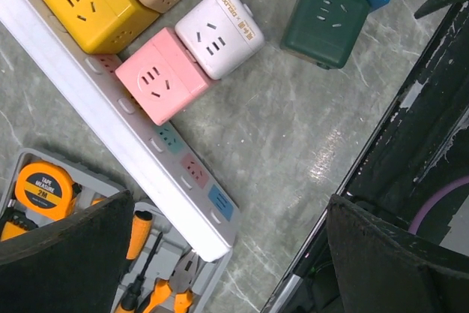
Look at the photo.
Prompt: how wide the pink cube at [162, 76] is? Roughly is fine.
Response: around 6 cm

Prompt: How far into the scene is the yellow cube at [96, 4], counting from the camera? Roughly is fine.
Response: around 26 cm

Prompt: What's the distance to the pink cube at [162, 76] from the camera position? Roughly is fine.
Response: around 27 cm

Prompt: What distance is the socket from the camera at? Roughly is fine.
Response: around 30 cm

